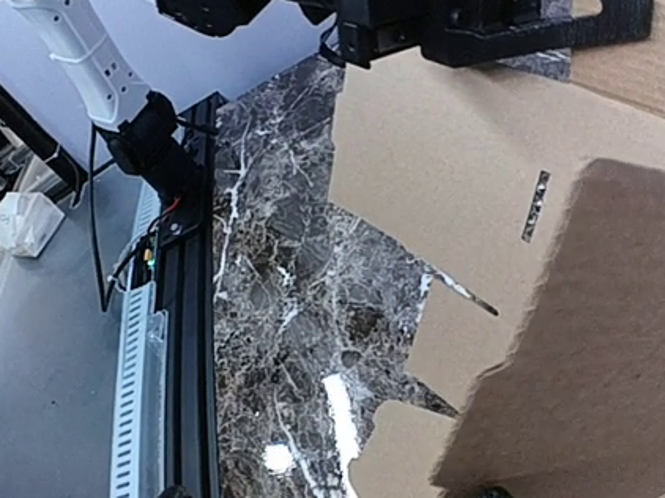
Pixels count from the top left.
1. Could you estimate how far the point at (54, 396) is from the camera?
Approximately 22.0 inches.
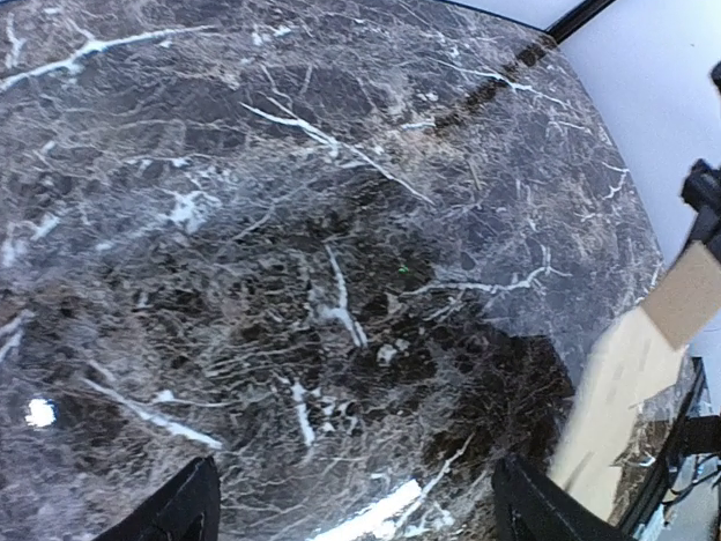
2. Could you estimate how far the point at (54, 375) is from the camera?
Approximately 6.6 inches.
